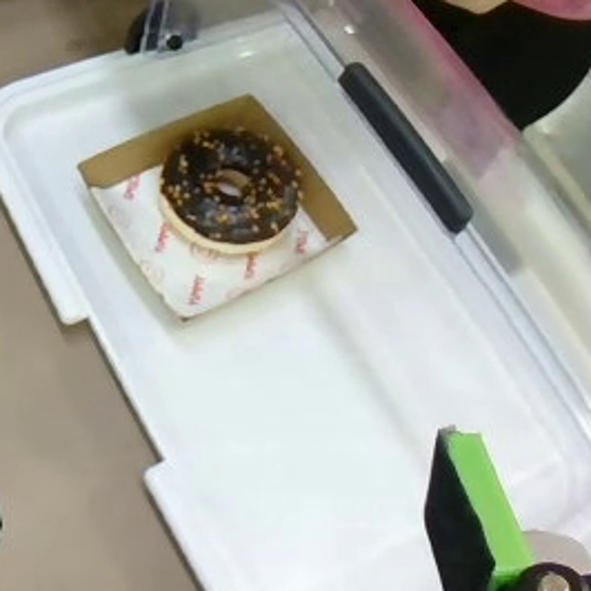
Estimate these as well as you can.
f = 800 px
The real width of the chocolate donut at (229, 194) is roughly 9 cm.
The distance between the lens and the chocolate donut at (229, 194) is 52 cm.
